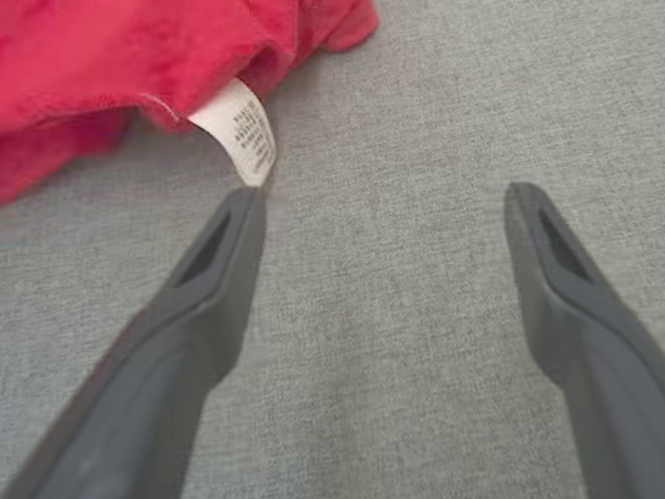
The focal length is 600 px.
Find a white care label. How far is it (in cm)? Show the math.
Pixel: (229, 118)
Opposite edges: (214, 98), (272, 164)
Apparent span = √((272 - 214)² + (164 - 98)²) = 88 px
Actual span ≈ 2.8 cm
Depth = focal length · actual span / apparent span = 600 · 2.8 / 88 = 19.1 cm
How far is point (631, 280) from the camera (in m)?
0.164
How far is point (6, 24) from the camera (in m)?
0.185
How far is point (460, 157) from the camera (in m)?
0.197
